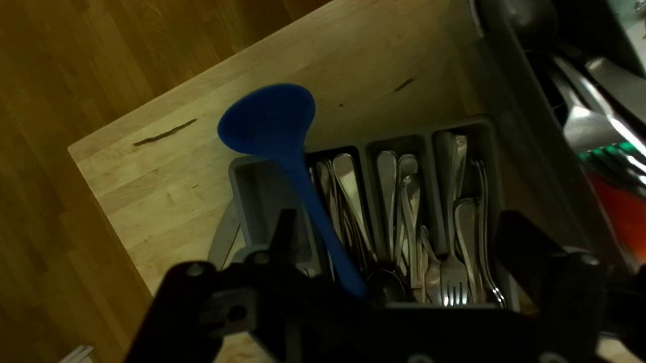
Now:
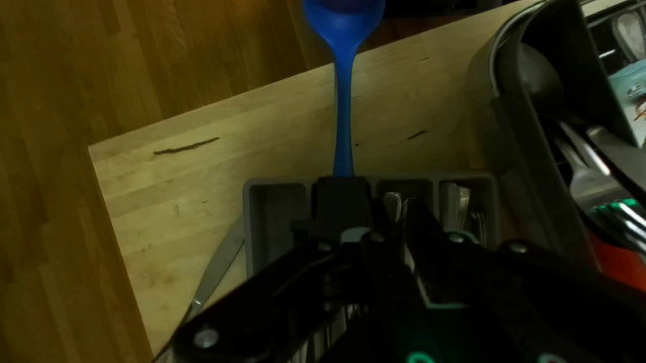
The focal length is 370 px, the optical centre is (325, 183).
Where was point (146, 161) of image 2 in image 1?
[129, 154]
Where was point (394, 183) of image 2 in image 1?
[386, 142]
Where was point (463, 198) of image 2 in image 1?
[460, 148]
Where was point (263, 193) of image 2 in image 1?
[250, 170]
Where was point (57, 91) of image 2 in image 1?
[41, 80]
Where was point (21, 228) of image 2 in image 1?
[42, 221]
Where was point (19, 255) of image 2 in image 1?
[46, 247]
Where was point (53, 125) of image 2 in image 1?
[47, 116]
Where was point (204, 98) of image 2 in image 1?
[190, 65]
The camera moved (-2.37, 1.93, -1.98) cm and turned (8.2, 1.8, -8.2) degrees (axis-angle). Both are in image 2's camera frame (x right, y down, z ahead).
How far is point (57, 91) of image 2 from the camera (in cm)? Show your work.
In image 1: (41, 80)
Lens distortion: small
With the camera's turn undone = (41, 80) rotated by (-8.2, -1.8, 8.2) degrees = (47, 94)
Parallax in x = 47 - 57 = -10 px
Pixels from centre = 47 - 325 = -278 px
Depth = (focal length * move right - pixels from centre * move ahead) / parallax = (370 * (-2.37) - (-278) * (-1.98)) / (-10) = (-876.9 - 550.44) / (-10) = -1427.34 / (-10) = 142.7 cm
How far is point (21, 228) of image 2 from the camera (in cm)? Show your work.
In image 1: (42, 221)
Lens distortion: small
With the camera's turn undone = (42, 221) rotated by (-8.2, -1.8, 8.2) degrees = (11, 233)
Parallax in x = 11 - 21 = -10 px
Pixels from centre = 11 - 325 = -314 px
Depth = (focal length * move right - pixels from centre * move ahead) / parallax = (370 * (-2.37) - (-314) * (-1.98)) / (-10) = (-876.9 - 621.72) / (-10) = -1498.62 / (-10) = 149.9 cm
